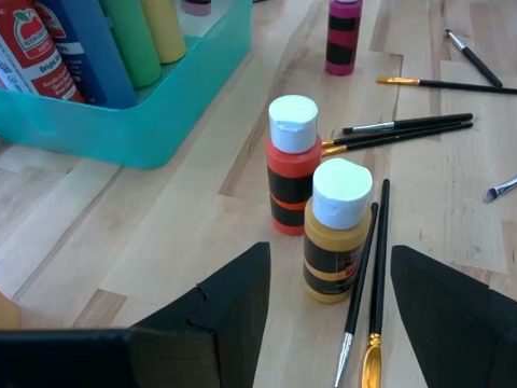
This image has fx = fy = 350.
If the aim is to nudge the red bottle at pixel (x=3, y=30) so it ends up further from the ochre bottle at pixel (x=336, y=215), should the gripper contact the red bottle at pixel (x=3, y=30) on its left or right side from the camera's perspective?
right
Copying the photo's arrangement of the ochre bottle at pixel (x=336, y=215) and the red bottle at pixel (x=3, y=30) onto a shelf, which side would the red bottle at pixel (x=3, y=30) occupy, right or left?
left
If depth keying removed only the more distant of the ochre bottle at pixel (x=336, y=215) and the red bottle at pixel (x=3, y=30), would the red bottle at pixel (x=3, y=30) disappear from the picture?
yes
